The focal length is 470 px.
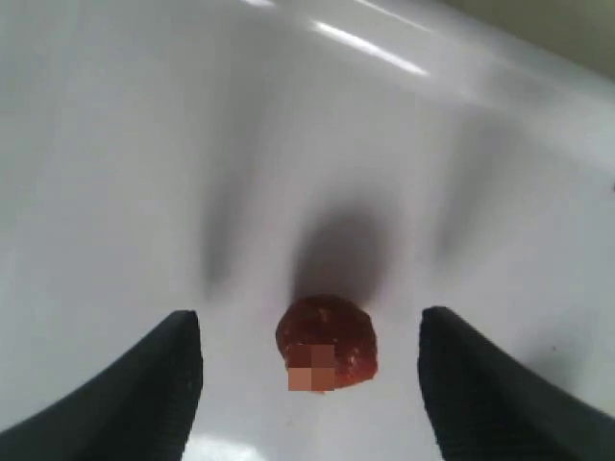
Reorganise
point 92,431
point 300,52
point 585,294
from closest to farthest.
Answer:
point 92,431, point 300,52, point 585,294

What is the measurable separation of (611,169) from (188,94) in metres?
0.115

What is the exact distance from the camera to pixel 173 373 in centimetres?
9.8

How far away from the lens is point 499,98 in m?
0.122

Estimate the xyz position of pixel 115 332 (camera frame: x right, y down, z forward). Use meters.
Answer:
(-0.054, 0.034, 0.135)

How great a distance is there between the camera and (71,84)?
4.63 inches

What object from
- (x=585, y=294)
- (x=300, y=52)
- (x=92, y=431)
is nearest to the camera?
(x=92, y=431)

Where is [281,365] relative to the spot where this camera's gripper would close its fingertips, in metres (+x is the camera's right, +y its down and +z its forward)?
(-0.009, 0.012, 0.021)

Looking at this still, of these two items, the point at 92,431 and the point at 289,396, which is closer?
the point at 92,431

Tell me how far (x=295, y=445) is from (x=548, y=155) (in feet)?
0.375

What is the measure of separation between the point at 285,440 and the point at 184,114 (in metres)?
0.104

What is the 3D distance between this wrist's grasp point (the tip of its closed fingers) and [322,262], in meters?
0.023

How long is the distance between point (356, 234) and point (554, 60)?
0.069 m

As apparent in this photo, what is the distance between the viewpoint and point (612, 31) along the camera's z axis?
0.126 meters

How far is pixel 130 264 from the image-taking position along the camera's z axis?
0.130 metres

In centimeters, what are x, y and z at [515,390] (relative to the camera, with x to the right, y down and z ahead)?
(3.5, 3.0, 7.9)

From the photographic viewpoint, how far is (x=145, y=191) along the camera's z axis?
0.409ft

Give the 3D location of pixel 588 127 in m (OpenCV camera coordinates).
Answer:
(0.074, -0.022, 0.126)

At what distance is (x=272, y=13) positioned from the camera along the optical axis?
115mm

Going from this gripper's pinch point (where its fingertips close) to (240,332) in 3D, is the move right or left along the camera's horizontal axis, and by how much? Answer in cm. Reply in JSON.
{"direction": "left", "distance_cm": 2.0}

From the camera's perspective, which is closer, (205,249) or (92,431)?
(92,431)

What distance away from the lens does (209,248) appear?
0.130 metres

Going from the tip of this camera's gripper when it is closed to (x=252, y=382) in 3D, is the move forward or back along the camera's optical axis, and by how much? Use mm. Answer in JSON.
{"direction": "forward", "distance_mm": 22}

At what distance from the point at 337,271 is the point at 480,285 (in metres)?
0.042

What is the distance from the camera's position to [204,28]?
116 mm

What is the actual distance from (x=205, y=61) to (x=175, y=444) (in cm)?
8.8

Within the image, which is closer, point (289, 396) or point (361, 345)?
point (361, 345)
